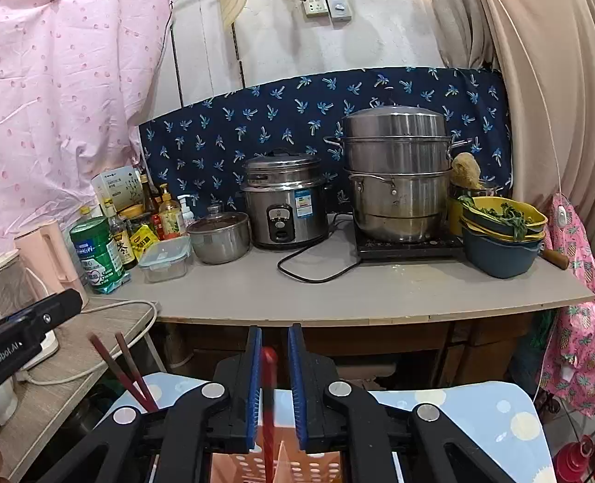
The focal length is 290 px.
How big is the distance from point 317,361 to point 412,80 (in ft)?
3.390

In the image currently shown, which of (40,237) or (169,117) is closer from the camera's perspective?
(40,237)

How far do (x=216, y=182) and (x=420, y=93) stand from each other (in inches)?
33.63

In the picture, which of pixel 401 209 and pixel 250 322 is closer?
pixel 250 322

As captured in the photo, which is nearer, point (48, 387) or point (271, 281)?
point (48, 387)

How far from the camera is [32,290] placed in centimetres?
42.3

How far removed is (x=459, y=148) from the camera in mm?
849

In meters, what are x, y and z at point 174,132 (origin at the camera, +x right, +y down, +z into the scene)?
(-0.482, -0.449, 1.022)

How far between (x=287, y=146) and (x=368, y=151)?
425 mm

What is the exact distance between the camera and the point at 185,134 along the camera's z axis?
1024 millimetres

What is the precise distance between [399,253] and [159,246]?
0.689 meters

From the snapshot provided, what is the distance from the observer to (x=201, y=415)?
59mm

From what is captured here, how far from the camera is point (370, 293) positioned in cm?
57.7

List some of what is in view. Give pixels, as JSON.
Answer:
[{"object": "low table", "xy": [504, 421]}]

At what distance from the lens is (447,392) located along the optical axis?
33.9cm

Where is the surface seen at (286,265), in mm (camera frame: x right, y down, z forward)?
(-27, 62, 737)

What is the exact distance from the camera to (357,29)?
88.1 cm

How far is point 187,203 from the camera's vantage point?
1.113 meters
